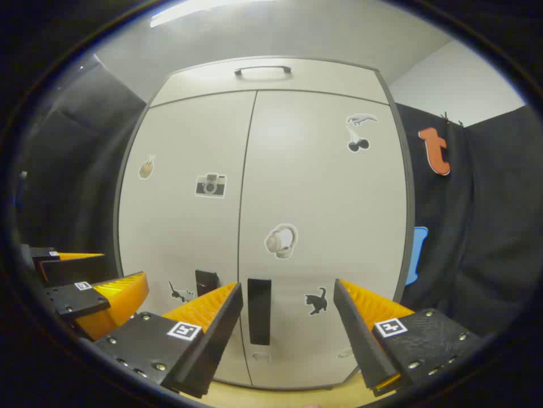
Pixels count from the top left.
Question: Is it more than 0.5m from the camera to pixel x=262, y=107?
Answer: No

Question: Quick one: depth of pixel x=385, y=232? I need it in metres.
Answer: Maybe 0.231m.

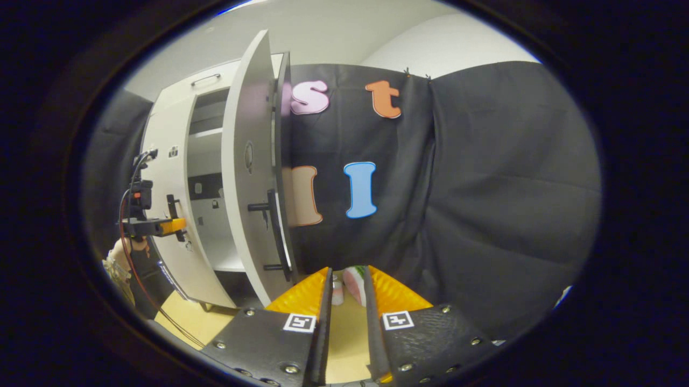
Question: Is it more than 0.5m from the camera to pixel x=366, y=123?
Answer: Yes

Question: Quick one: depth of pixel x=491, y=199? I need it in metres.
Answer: Maybe 0.437m.

